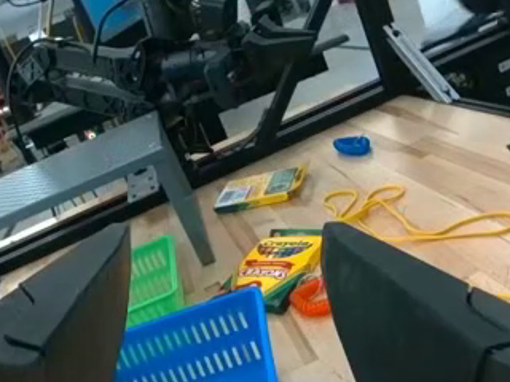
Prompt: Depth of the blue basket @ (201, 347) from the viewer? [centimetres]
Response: Around 36.6 cm.

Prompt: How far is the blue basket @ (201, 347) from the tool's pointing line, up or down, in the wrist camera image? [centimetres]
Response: Down 20.1 cm.

